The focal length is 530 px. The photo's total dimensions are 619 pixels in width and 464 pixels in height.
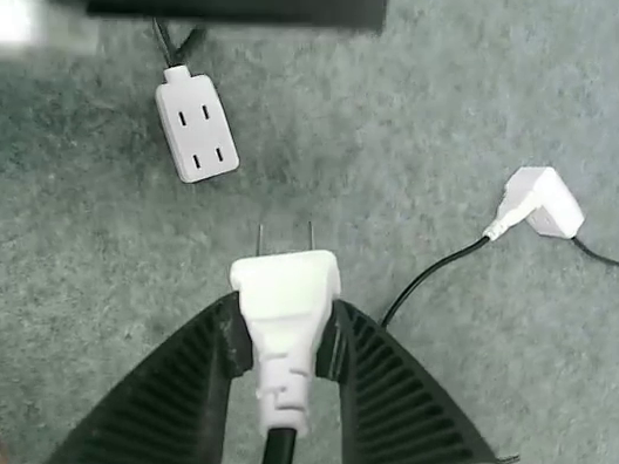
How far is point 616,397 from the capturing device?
39.4 cm

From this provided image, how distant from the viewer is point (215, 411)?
100mm

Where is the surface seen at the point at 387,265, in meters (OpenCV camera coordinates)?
(0.048, 0.021, 0.325)

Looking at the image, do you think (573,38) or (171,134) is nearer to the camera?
(171,134)

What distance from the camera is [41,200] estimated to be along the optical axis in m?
0.261

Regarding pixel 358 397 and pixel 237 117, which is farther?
pixel 237 117

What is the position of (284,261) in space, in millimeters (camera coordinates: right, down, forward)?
(-6, 7, 130)

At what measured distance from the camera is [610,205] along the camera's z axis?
1.244 feet

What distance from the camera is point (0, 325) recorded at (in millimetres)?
261

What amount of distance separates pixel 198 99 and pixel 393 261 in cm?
14.9

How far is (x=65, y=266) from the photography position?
0.877 ft

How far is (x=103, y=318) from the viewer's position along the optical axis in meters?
0.275

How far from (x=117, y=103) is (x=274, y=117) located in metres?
0.081

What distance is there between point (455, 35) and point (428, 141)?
68mm

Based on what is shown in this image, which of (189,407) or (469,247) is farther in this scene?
(469,247)

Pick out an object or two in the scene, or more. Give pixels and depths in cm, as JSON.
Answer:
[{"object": "tabletop", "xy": [464, 90], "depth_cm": 33.4}, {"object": "angled white plug", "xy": [543, 200], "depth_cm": 32.5}, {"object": "grey carpeted bench", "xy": [67, 254], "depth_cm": 26.7}, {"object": "white outlet socket block", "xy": [197, 128], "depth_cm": 26.5}]

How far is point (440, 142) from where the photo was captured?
33.0 cm

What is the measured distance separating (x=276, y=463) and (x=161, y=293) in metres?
0.190
